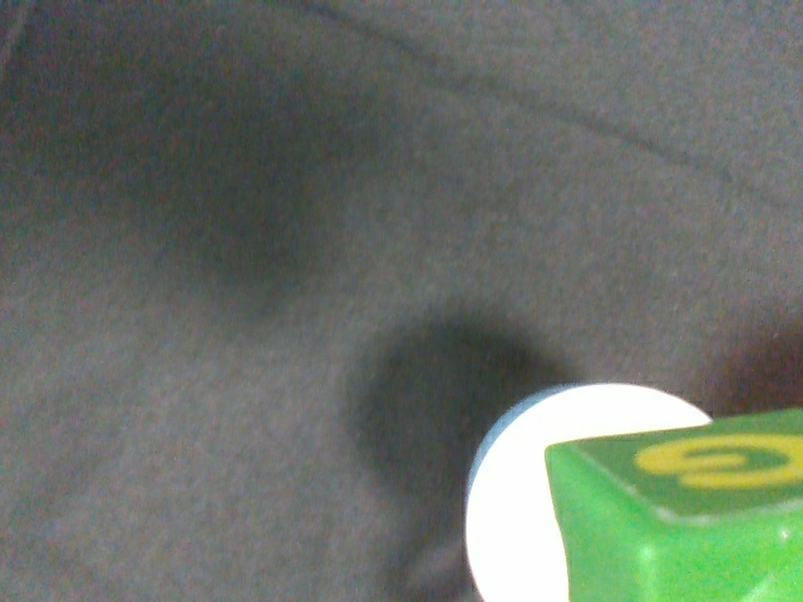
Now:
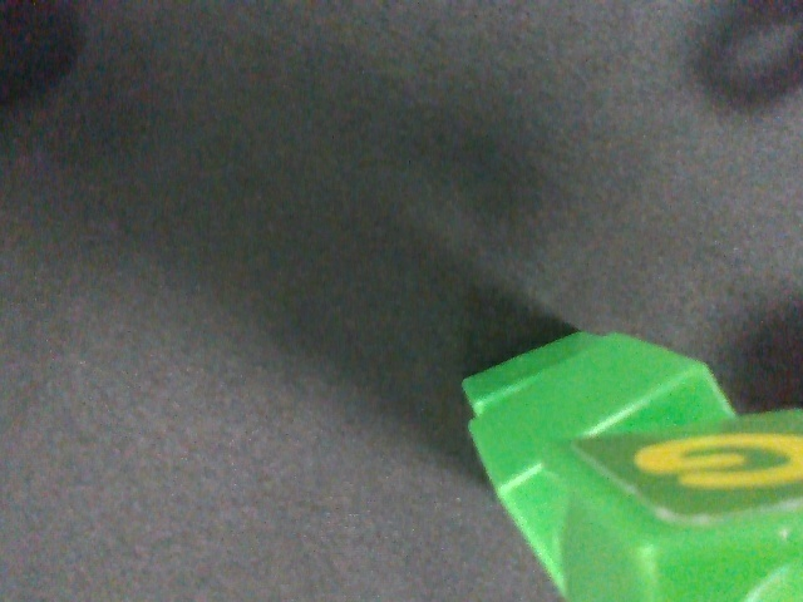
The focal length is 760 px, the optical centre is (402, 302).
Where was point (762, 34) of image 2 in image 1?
[429, 554]
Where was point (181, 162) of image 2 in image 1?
out of view
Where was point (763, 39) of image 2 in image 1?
[431, 558]
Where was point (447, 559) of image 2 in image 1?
out of view
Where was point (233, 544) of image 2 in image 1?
out of view
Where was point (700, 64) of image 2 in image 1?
[384, 584]
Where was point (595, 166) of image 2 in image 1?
out of view
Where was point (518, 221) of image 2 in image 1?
out of view
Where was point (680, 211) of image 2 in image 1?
out of view
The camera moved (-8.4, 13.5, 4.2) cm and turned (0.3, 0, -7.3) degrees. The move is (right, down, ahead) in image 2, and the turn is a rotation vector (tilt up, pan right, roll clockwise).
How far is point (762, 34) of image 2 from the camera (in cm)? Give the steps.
Same point in image 1: (429, 554)
Lens distortion: small
Without the rotation = (429, 554) rotated by (-0.3, 0, 7.3) degrees = (396, 560)
Disparity in y = 560 - 34 = 526 px
Pixels from centre = 560 - 302 = 258 px
Depth = (focal length * move down - pixels from centre * move ahead) / disparity = (760 * 13.5 - 258 * 4.2) / 526 = (10260 - 1083.6) / 526 = 9176.4 / 526 = 17.4 cm
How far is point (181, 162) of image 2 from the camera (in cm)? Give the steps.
Same point in image 1: out of view, so can't triangulate
Estimated depth ~ 18.0 cm
